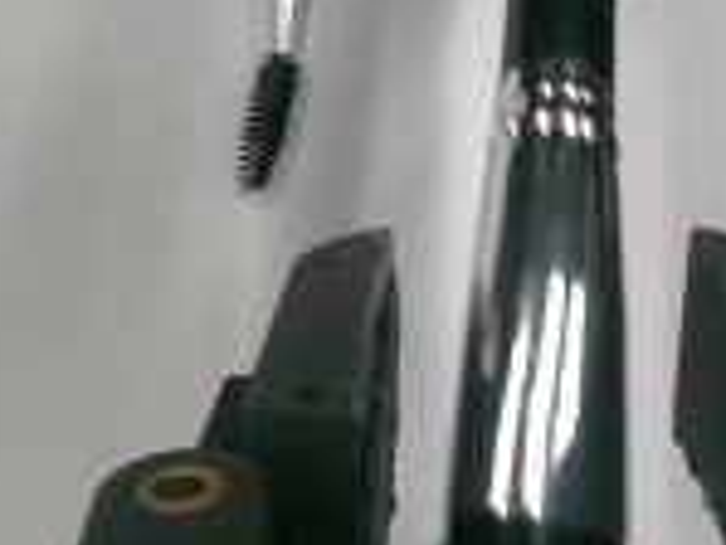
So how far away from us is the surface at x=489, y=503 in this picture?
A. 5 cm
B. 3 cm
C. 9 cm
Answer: C
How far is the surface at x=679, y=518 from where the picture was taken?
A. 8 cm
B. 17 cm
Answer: B
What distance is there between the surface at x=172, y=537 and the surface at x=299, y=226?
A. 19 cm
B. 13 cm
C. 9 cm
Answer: B
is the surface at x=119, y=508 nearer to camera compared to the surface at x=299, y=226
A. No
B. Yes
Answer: B
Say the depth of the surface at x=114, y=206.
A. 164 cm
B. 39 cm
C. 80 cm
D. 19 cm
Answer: D
